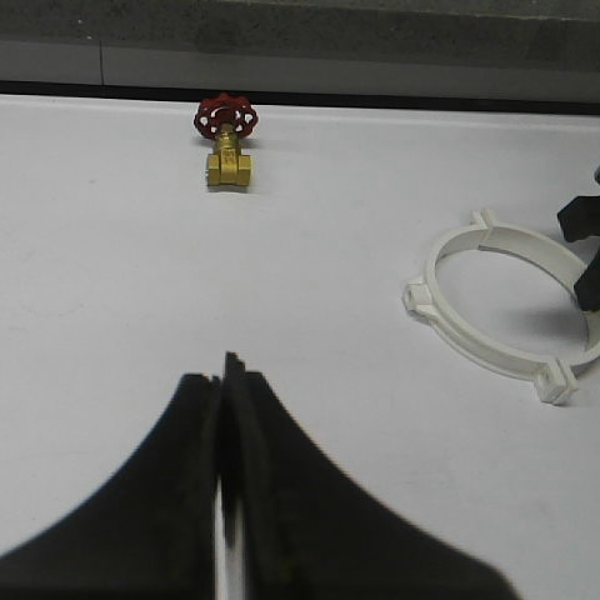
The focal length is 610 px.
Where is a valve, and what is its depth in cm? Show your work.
Pixel: (225, 119)
Edges: (225, 93), (225, 183)
Size in pixels = 183 - 93 = 90 px
True size ≈ 7.4 cm
Depth = focal length * true size / size in pixels = 610 * 7.4 / 90 = 50.2 cm
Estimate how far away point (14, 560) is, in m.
0.061
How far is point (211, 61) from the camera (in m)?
0.549
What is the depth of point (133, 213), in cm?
46.2
